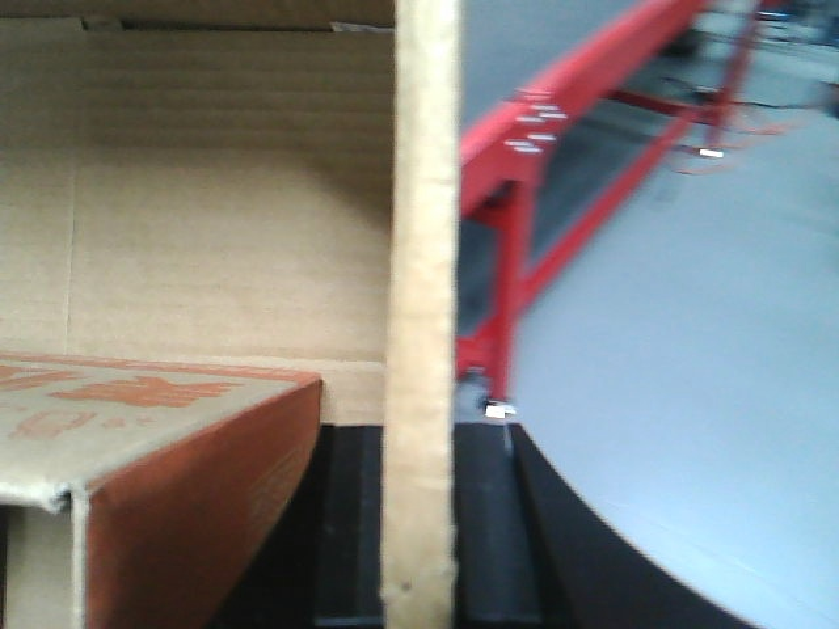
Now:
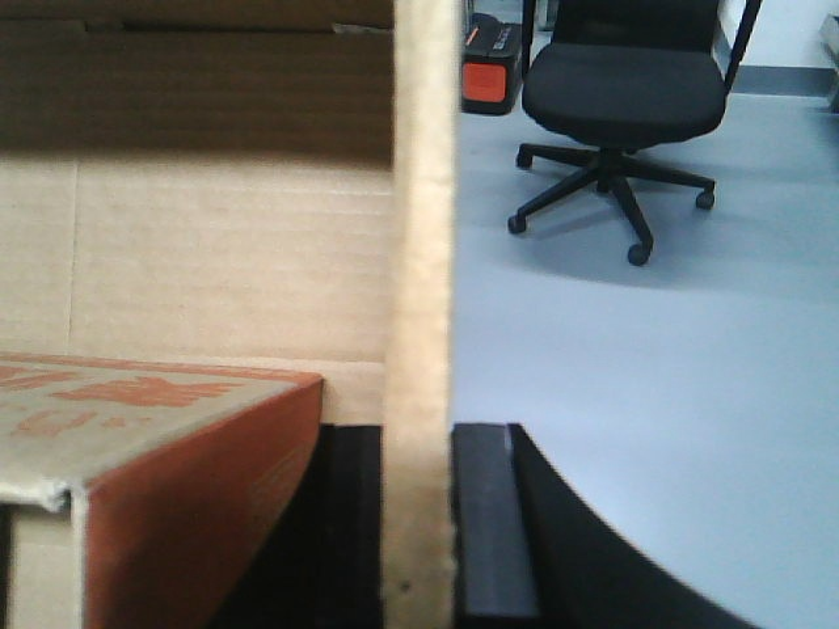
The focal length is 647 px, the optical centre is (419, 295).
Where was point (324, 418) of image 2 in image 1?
[324, 418]
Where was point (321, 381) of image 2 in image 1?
[320, 381]
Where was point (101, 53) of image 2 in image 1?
[97, 49]
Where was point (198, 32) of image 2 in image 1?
[195, 28]
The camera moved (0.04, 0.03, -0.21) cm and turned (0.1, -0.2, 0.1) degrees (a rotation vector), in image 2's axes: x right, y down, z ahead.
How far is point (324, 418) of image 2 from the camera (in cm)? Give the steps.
Same point in image 1: (324, 418)
Lens distortion: small
With the camera's turn undone = (324, 418) rotated by (-0.1, 0.2, -0.1) degrees = (326, 419)
Disparity in x = 326 − 324 = 2 px, too small to triangulate
Depth by eye ≈ 26.7 cm
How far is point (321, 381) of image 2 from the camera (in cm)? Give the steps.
Same point in image 1: (320, 381)
Lens distortion: small
With the camera's turn undone = (320, 381) rotated by (-0.1, 0.2, -0.1) degrees = (322, 382)
Disparity in x = 322 − 321 = 1 px, too small to triangulate
Depth by eye ≈ 26.1 cm
